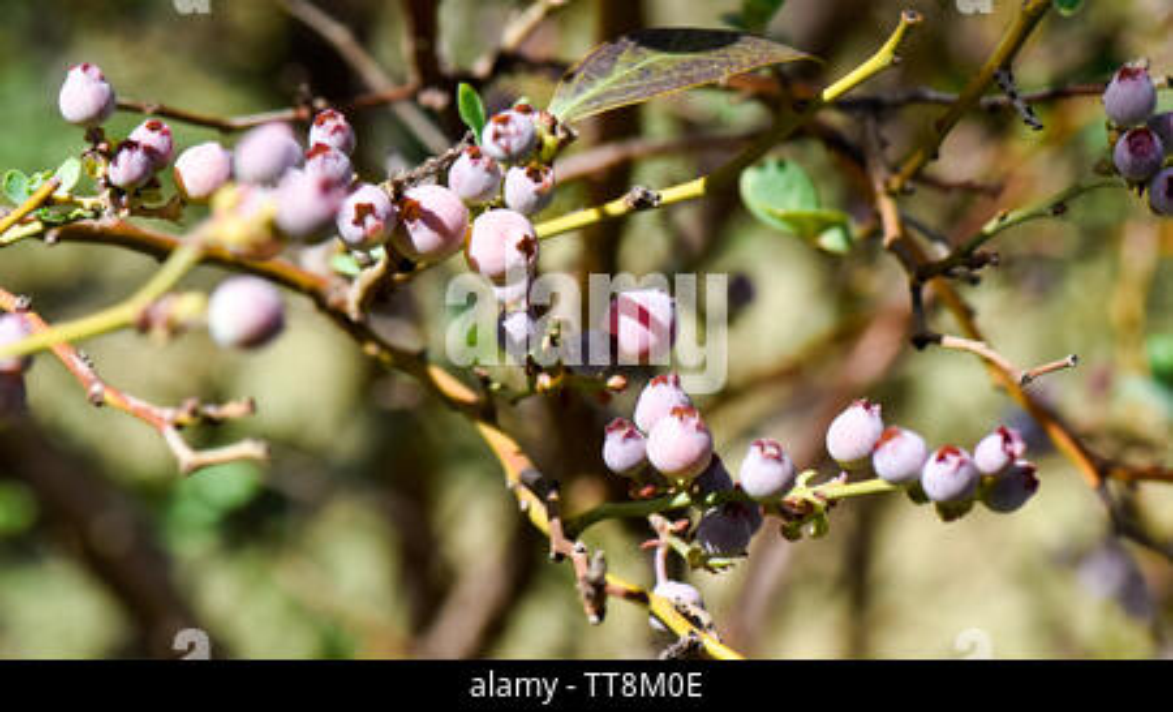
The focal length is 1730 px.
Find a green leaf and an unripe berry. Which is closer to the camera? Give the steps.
Green leaf: at (660, 66), depth ≈ 31.8 cm
Unripe berry: at (246, 314), depth ≈ 24.6 cm
Comparison: 24.6 < 31.8
Answer: unripe berry
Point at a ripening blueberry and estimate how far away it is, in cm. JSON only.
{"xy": [679, 444], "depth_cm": 28.7}
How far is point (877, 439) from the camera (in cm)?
30.2
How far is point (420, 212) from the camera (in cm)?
28.4
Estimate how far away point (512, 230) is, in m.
0.288
